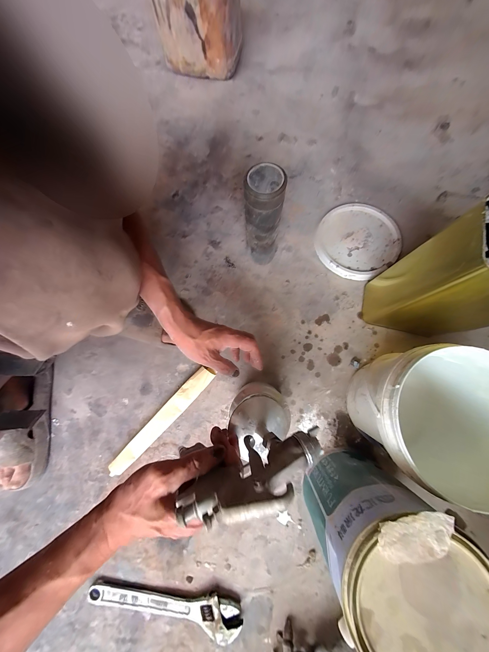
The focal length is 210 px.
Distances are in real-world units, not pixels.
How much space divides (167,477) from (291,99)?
103.7cm

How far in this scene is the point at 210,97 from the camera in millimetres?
683

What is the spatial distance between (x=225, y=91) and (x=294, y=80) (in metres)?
0.222

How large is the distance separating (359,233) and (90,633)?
3.330 feet

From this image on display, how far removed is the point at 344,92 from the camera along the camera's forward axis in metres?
0.647

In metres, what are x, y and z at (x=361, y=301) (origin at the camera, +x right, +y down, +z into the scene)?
(0.274, -0.057, 0.493)

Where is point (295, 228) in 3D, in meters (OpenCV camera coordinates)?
(0.131, -0.250, 0.537)

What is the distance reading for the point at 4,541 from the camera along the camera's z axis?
0.432 m

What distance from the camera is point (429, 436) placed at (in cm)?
39.0

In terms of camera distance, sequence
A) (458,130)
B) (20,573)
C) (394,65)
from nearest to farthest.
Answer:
1. (20,573)
2. (458,130)
3. (394,65)

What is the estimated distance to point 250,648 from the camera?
396mm

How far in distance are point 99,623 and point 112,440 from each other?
32.4 centimetres

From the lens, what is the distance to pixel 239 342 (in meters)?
0.318

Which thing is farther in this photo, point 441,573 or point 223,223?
point 223,223

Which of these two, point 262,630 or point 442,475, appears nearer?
point 442,475

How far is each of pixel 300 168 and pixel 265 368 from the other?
54.6cm

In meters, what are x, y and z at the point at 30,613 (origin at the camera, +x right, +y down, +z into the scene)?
(-0.169, 0.227, 0.166)

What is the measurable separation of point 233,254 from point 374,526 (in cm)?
53.1

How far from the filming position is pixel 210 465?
0.715 ft

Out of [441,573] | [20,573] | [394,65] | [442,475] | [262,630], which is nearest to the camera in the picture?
[20,573]

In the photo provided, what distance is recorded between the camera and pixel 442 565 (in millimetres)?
222

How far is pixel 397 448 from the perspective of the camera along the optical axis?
11.16 inches

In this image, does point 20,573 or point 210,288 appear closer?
point 20,573
